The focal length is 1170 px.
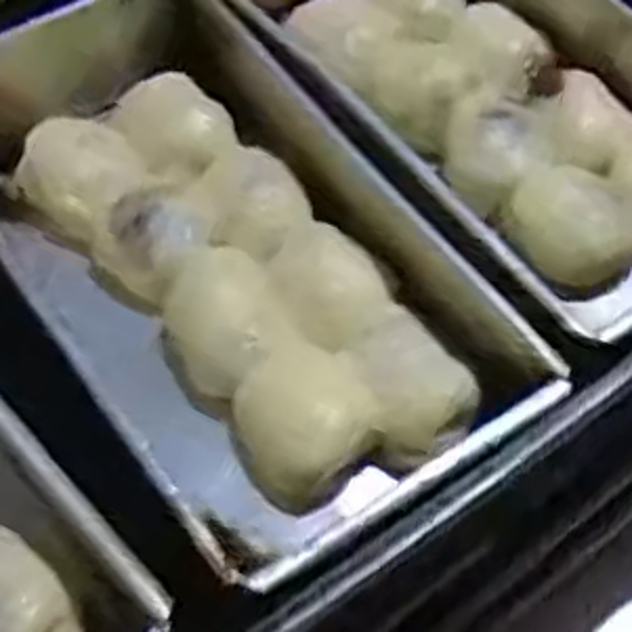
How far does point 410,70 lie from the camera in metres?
0.39

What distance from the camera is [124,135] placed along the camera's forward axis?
1.281 feet

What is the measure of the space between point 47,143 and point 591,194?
0.18 m

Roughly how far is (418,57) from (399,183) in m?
0.08

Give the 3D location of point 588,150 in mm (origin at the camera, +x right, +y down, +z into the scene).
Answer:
(88, -53, 372)

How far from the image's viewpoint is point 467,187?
0.38m

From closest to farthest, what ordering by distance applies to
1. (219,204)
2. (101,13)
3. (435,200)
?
(435,200) < (219,204) < (101,13)

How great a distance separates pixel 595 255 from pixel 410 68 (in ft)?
0.30

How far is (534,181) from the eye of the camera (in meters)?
0.37

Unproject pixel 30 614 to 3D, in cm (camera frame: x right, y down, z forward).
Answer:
(-7.1, 7.4, 29.7)

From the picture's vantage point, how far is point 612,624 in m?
0.42

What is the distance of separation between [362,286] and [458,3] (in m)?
0.13

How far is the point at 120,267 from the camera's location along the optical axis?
36.3 centimetres

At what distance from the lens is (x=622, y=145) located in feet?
1.22

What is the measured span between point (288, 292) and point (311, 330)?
0.049 ft

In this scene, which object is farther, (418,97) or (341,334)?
(418,97)

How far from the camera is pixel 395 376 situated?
33.5 centimetres

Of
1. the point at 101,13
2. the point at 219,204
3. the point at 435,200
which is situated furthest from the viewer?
the point at 101,13

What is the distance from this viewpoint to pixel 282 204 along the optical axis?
0.37 m

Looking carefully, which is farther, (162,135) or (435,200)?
(162,135)

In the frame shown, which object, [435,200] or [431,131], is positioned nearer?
[435,200]

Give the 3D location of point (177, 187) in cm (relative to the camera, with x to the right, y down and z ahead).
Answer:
(-4.4, -4.1, 37.1)
